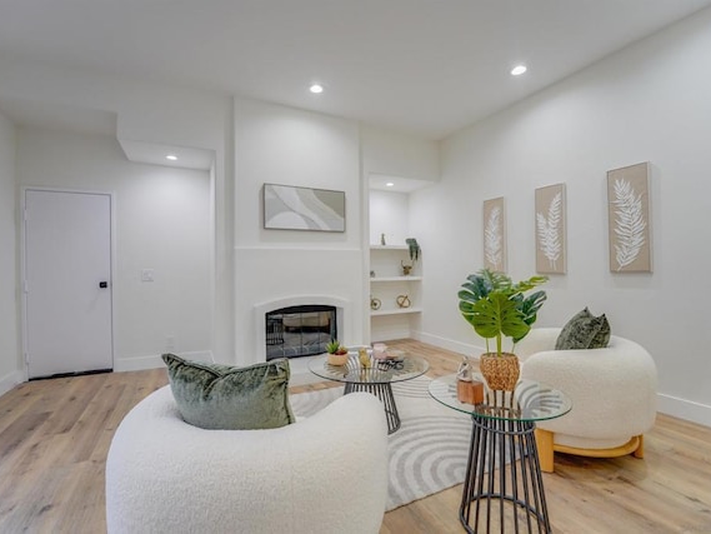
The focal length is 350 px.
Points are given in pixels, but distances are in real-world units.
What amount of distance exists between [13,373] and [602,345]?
5176mm

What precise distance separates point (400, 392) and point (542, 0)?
10.7 ft

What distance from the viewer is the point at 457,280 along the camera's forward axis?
15.6ft

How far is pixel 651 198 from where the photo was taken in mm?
2889

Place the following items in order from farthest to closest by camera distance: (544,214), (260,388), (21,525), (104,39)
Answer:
(544,214)
(104,39)
(21,525)
(260,388)

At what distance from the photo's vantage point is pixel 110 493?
3.09ft

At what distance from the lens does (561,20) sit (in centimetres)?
266

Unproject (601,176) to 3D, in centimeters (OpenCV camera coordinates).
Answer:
(220, -81, 322)

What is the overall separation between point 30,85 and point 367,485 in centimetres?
416

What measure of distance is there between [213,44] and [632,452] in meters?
4.17

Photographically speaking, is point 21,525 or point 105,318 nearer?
point 21,525

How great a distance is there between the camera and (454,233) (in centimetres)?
486

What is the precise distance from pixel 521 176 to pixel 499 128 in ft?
2.30

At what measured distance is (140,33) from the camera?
8.72 ft

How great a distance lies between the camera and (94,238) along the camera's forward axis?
3.86 metres

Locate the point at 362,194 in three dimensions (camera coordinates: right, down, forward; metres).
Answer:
(0.08, -0.91, 4.36)

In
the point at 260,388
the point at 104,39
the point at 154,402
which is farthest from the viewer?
the point at 104,39

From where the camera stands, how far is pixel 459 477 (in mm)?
1997

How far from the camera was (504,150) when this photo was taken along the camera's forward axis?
4.13m

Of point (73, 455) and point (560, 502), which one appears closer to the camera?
point (560, 502)

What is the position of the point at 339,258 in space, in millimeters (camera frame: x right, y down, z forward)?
(-200, -106, 4117)

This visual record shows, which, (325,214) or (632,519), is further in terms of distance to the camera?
(325,214)

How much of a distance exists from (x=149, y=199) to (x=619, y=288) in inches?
196
